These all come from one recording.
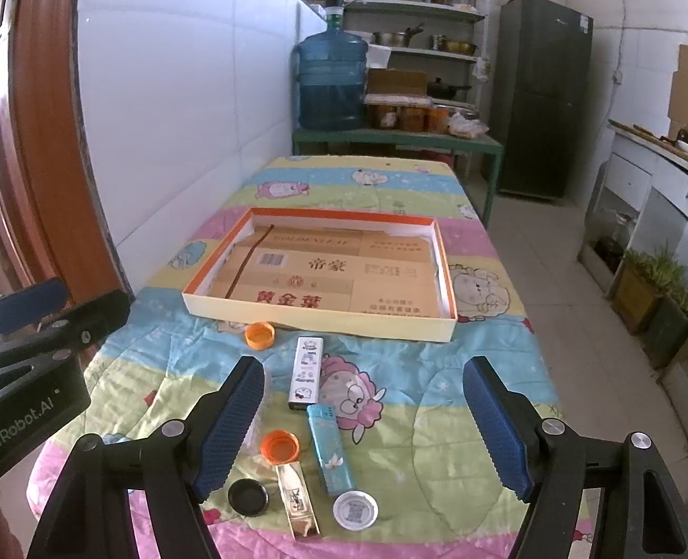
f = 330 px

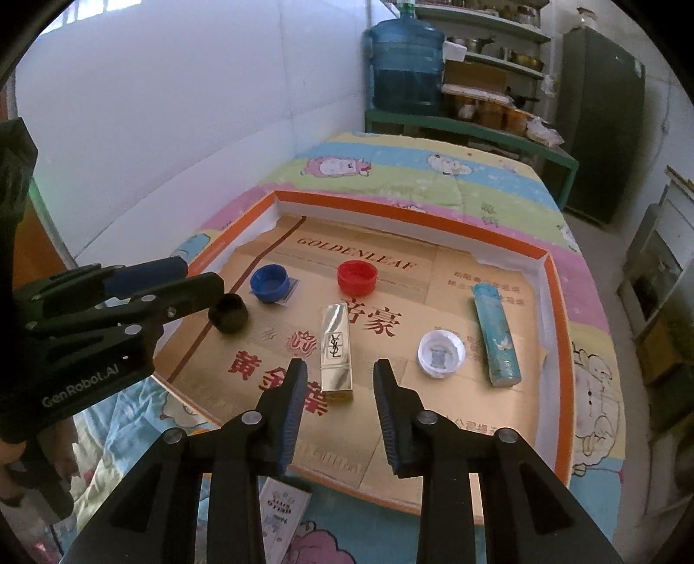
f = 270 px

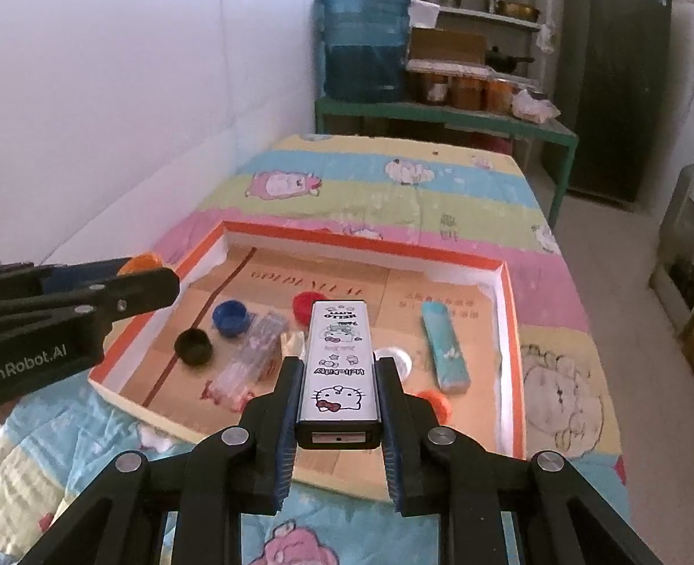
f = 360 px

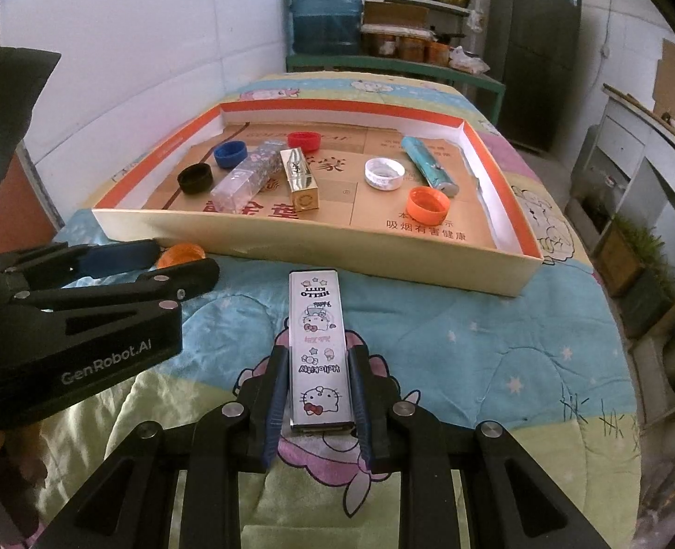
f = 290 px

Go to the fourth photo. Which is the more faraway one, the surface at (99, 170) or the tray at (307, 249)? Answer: The surface at (99, 170)
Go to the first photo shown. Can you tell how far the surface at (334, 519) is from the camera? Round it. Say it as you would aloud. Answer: Nineteen centimetres
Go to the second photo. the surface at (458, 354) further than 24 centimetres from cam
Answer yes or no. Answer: No
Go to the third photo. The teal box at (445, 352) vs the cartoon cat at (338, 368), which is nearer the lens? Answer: The cartoon cat
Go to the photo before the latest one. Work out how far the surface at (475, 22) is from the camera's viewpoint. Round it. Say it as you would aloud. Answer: One hundred sixty-two centimetres
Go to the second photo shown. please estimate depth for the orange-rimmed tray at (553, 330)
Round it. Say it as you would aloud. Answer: Sixteen centimetres
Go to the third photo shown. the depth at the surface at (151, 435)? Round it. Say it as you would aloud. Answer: Twenty-one centimetres
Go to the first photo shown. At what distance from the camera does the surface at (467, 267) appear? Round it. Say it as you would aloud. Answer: Forty-four centimetres
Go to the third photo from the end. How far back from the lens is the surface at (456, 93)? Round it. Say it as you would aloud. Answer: Sixty-eight centimetres
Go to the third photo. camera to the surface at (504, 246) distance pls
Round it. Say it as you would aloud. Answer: Forty centimetres
